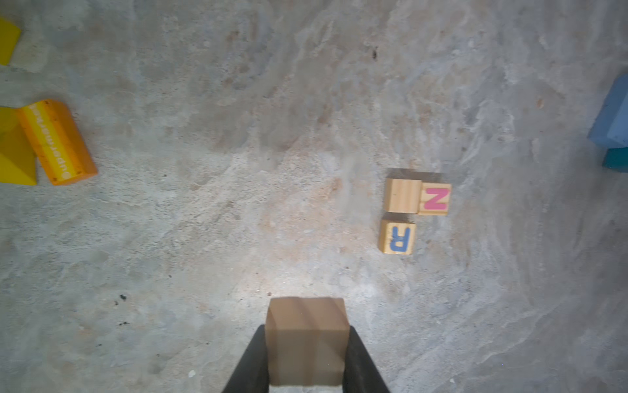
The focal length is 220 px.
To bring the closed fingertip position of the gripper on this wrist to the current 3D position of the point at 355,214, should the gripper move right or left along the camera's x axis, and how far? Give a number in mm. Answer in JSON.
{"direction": "right", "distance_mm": 52}

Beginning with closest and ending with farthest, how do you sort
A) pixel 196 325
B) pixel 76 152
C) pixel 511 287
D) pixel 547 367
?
pixel 76 152
pixel 196 325
pixel 511 287
pixel 547 367

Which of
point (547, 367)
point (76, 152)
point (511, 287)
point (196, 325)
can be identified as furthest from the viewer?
point (547, 367)

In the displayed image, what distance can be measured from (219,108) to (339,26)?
0.12m

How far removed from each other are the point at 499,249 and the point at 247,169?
28.5 centimetres

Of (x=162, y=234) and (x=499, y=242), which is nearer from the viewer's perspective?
(x=162, y=234)

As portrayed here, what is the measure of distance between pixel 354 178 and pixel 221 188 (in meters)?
0.13

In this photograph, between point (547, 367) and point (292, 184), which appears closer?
point (292, 184)

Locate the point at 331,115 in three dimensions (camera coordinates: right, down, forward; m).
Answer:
(0.026, -0.081, 0.205)

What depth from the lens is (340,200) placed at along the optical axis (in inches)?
8.64

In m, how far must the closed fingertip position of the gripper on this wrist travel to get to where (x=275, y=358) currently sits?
0.02

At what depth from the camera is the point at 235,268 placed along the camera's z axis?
0.724ft

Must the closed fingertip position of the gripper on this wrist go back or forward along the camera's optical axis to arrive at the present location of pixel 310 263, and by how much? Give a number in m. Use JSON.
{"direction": "forward", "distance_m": 0.133}

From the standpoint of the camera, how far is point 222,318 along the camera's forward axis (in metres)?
0.23

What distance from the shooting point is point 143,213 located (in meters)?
0.20

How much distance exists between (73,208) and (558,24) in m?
0.48

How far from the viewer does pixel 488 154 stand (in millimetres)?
225

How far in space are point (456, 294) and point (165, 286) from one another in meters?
0.31

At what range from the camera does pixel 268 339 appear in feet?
0.25

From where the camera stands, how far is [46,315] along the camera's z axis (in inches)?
8.30

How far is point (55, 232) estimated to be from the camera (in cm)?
19.9

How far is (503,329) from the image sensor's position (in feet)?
0.86

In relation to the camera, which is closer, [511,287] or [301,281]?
[301,281]

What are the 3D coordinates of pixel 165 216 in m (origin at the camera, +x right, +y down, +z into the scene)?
(-0.129, 0.006, 0.206)

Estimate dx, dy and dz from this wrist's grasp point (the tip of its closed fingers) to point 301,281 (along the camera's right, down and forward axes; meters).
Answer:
(-0.002, 0.020, 0.135)

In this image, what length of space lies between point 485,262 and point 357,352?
25.4 cm

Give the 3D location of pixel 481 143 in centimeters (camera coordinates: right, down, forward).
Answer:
(18.1, -6.2, 22.3)
